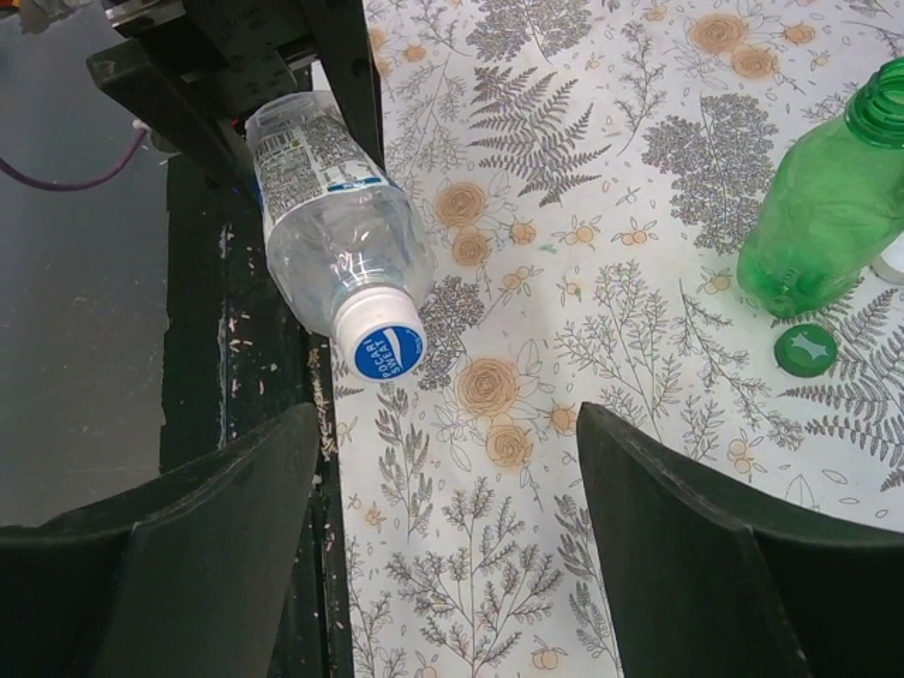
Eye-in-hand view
Which is it for the green cap at (808, 346) to reach the white cap at (377, 331): farther from the camera, or closer to it?
A. farther B. closer
B.
right or left: where does the white cap at (377, 331) have to go to get to the green bottle?
A. left B. right
B.
From the camera's view, to reach the green cap at (808, 346), which way must the white cap at (377, 331) travel horizontally?
A. right B. left
A.
On screen, relative to the green bottle, is the green cap at (808, 346) up or down?
A. up B. down
B.
With respect to the picture, does the white cap at (377, 331) head down or up to reach the green bottle?
A. down B. up
B.
